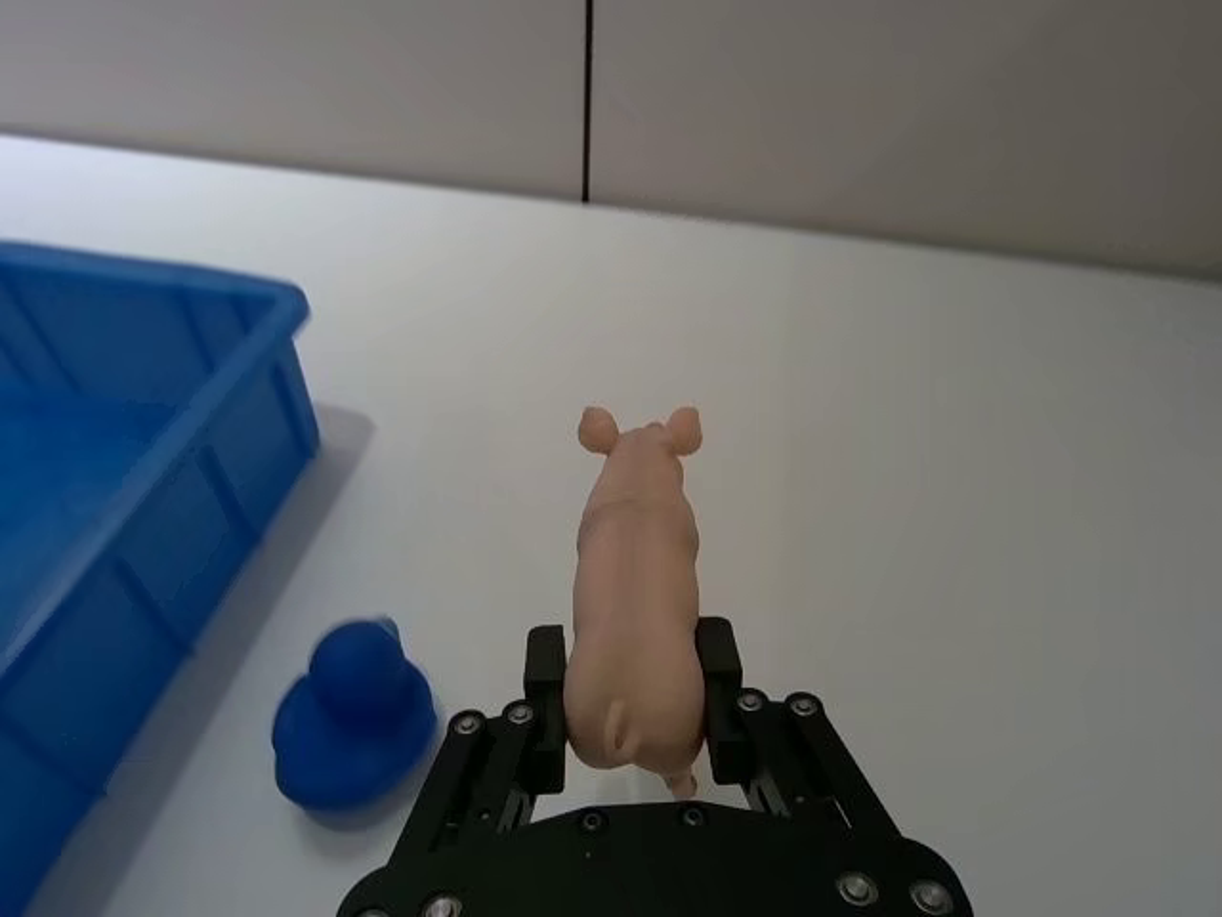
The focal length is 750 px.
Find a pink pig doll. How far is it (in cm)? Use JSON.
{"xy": [634, 554], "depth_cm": 17.0}
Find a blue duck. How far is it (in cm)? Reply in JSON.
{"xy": [354, 717], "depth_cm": 20.5}
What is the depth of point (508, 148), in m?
0.47
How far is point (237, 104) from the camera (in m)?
0.47
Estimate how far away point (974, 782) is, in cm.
23.1
